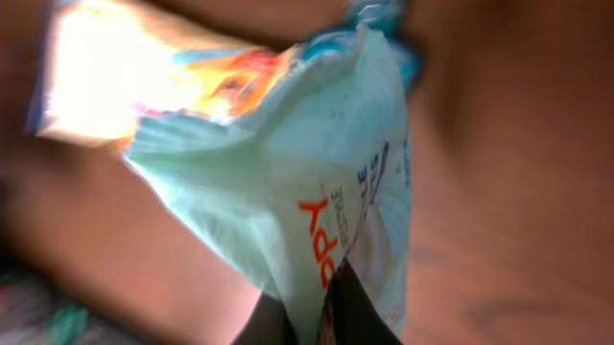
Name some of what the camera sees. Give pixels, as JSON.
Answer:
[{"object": "pale green pack", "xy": [317, 182]}]

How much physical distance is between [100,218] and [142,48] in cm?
20.1

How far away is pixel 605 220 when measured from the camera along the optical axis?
0.197 metres

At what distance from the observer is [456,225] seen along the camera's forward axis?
226 millimetres

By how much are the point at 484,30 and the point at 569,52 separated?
0.165ft

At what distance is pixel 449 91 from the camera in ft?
0.695

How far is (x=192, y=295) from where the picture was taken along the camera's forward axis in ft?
1.055

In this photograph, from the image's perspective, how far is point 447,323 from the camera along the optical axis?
0.792ft

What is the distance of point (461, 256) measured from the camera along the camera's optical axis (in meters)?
0.229

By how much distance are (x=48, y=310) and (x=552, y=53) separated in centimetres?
53.8

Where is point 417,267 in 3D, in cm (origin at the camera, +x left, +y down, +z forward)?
(-8.8, 7.5, 24.1)

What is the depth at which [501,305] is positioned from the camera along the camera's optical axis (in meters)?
0.226

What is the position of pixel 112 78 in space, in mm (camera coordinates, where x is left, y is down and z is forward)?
(169, -82, 273)

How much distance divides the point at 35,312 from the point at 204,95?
0.340 meters

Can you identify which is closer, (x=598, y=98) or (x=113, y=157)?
(x=598, y=98)

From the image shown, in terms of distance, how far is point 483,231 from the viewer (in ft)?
0.726

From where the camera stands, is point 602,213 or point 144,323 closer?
point 602,213

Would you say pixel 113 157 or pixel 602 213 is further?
pixel 113 157
